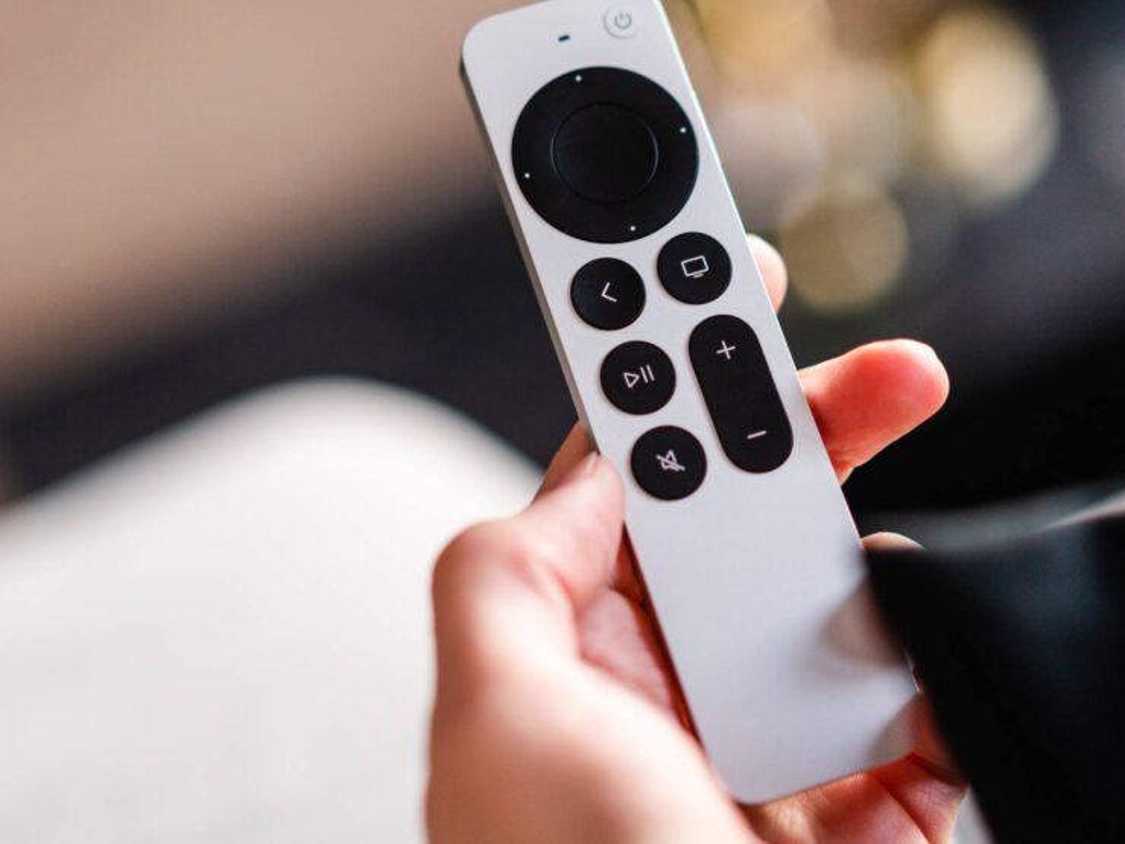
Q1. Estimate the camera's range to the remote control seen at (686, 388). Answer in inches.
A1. 13.2 inches

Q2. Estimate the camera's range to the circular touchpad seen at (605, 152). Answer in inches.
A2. 13.4 inches

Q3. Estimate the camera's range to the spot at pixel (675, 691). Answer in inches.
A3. 12.9 inches

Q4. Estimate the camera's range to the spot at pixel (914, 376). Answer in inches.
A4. 13.2 inches

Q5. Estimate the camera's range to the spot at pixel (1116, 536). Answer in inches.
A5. 12.0 inches

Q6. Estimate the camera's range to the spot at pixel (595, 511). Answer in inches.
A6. 12.6 inches

